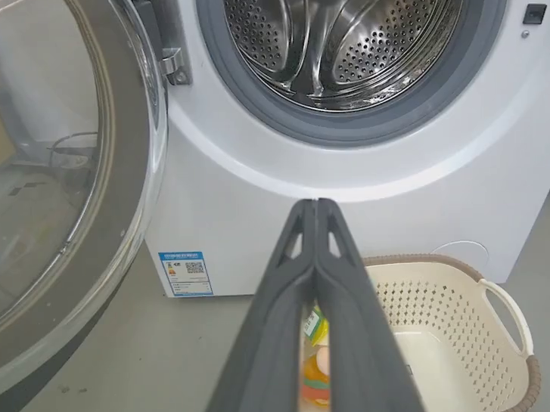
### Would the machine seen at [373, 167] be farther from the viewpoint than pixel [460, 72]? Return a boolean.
true

